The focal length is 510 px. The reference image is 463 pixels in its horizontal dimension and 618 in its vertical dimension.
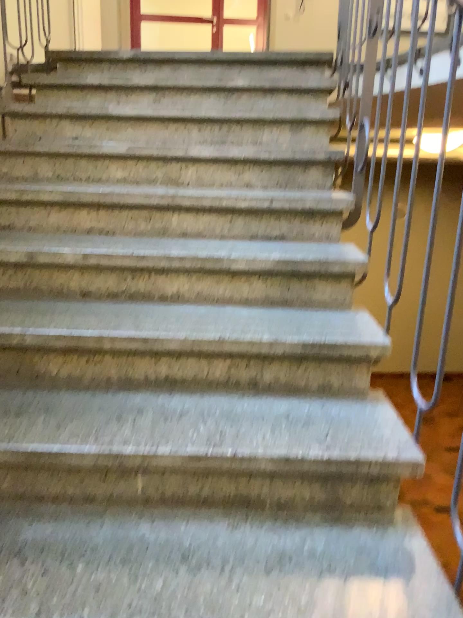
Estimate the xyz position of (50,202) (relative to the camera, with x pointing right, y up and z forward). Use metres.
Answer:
(-0.74, 0.41, 2.11)

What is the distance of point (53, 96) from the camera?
263 cm

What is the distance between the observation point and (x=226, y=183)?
218 centimetres

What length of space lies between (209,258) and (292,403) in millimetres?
588

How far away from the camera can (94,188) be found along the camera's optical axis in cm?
216

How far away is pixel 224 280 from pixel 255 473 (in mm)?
687

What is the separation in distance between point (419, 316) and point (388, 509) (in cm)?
47

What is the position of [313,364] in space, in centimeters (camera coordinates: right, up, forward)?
(23, -17, 143)

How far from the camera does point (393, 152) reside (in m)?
1.54

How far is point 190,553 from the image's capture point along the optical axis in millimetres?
1082

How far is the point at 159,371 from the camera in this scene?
1.43 meters

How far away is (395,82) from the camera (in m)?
1.49

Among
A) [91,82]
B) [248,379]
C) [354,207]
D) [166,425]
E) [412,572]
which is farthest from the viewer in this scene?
[91,82]

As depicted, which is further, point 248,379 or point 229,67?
point 229,67

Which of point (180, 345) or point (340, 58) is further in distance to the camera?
point (340, 58)

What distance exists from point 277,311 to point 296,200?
23.6 inches

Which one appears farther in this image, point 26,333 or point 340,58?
point 340,58

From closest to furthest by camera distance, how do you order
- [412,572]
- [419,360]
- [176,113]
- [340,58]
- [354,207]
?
[412,572], [419,360], [354,207], [340,58], [176,113]

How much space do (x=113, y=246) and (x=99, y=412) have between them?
2.34ft

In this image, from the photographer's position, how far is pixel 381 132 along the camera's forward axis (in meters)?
1.54

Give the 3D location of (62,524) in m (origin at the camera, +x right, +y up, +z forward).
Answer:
(-0.38, -0.51, 1.18)

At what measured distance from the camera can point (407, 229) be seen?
148 cm

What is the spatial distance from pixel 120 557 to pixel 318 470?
460 mm
